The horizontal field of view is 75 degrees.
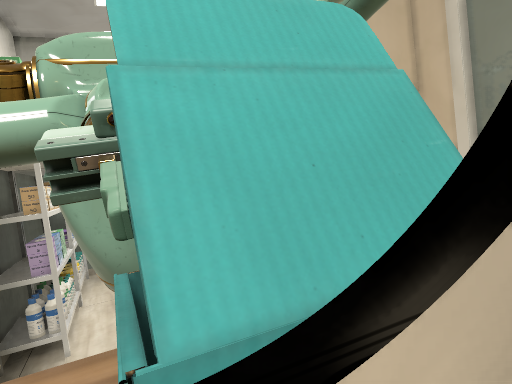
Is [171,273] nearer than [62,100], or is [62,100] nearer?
[171,273]

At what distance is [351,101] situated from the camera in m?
0.201

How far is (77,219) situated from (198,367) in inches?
20.44

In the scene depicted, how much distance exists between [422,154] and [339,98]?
59 millimetres

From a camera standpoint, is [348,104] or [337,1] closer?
[348,104]

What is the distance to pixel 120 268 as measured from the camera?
56.7 centimetres

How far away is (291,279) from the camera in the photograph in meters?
0.133

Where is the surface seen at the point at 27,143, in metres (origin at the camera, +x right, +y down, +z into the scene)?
(-0.208, -0.044, 0.303)

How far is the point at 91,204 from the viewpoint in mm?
545

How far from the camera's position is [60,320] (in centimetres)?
194.7

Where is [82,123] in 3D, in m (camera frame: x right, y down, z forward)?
(-0.158, -0.062, 0.303)

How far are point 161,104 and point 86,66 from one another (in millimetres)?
470

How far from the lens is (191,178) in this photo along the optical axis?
143 mm

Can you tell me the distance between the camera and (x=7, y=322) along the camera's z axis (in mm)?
2144

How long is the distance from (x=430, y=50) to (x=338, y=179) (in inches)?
73.52

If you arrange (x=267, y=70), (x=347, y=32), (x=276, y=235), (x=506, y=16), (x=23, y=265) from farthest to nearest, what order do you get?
(x=23, y=265) → (x=506, y=16) → (x=347, y=32) → (x=267, y=70) → (x=276, y=235)

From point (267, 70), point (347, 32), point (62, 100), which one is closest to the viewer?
point (267, 70)

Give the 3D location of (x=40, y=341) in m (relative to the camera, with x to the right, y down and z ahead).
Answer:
(-1.236, 0.857, 1.910)

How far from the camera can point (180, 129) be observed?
0.504 ft

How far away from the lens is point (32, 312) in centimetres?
192.6

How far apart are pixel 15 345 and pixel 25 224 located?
4.478 ft

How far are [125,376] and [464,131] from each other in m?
1.818
